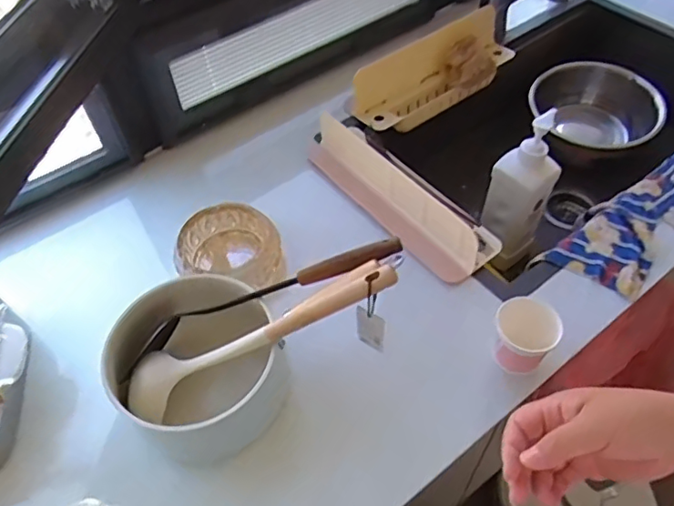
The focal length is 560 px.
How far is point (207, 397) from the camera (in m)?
0.59
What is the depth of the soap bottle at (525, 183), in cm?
88.1
